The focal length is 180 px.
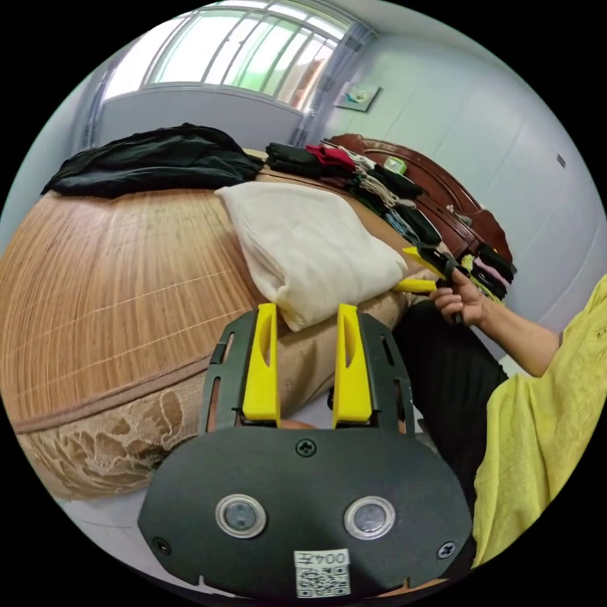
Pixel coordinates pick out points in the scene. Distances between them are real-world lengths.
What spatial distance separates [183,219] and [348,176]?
4.126 feet

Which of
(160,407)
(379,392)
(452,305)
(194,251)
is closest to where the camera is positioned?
(379,392)

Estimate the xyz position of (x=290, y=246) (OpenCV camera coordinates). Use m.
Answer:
(-0.019, -0.083, 0.226)

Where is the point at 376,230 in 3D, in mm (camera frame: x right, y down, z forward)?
(324, -360, 726)

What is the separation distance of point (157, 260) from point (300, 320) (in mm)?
234

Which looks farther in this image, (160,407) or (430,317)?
(430,317)

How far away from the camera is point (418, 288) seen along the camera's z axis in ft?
1.217

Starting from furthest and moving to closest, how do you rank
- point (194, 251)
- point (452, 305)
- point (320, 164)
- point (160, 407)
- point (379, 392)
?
point (320, 164), point (452, 305), point (194, 251), point (160, 407), point (379, 392)

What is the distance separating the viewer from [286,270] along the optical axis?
0.196 meters

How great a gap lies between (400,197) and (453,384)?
1192 millimetres

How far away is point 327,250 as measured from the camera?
0.847 feet

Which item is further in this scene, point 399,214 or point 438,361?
point 399,214

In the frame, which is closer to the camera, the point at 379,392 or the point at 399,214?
the point at 379,392

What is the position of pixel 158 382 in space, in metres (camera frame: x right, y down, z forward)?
(-0.140, 0.069, 0.127)

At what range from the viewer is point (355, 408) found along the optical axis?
0.209 ft

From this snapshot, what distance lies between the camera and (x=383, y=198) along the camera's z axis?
1003 millimetres

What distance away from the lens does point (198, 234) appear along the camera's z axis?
0.272m

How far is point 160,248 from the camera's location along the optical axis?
22.2 cm

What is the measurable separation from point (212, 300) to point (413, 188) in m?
1.430

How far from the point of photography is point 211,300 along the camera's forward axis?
0.670ft

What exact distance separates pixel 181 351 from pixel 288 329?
5.09 inches

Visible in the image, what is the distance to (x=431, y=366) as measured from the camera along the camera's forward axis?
346 millimetres

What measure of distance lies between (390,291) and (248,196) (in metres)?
0.356
